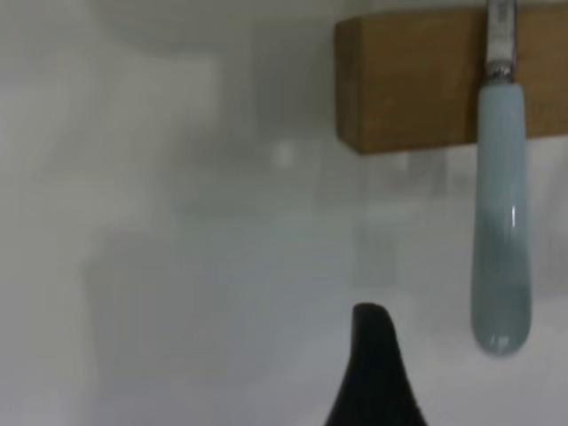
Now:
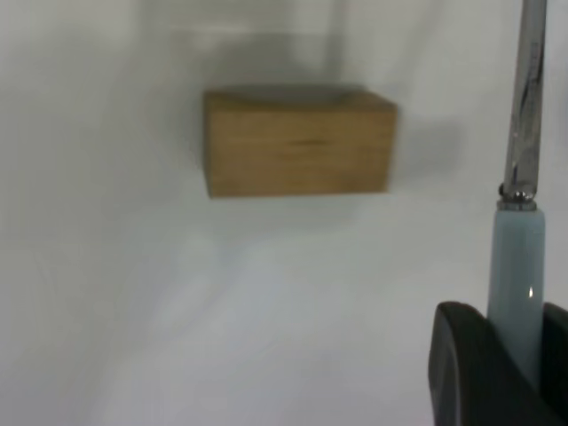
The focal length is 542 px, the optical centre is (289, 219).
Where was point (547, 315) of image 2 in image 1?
on the gripper
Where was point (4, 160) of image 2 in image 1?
[94, 143]
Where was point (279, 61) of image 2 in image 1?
out of view
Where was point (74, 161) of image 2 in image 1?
[176, 138]
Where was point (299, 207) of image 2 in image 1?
[458, 178]
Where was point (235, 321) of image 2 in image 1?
hidden
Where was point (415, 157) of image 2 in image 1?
out of view
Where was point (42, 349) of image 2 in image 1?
[147, 386]
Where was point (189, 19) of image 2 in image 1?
out of view
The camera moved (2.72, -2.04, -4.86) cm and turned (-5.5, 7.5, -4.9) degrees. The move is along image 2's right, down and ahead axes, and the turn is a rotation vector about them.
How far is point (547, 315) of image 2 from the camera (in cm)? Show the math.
Match in image 1: it moves with the camera, so can't triangulate
Depth by eye ≈ 11.6 cm
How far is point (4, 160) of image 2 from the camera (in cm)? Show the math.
Match in image 1: (94, 143)
Lens distortion: small
With the camera's turn undone = (94, 143) rotated by (5.5, -7.5, 4.9) degrees = (15, 62)
Disparity in y = 62 − 160 = -98 px
Pixels from centre = 62 − 219 = -157 px
Depth = (focal length × move down − pixels from centre × move ahead) / disparity = (542 × (-2.04) − (-157) × (-4.86)) / (-98) = (-1105.68 − 763.02) / (-98) = -1868.7 / (-98) = 19.1 cm
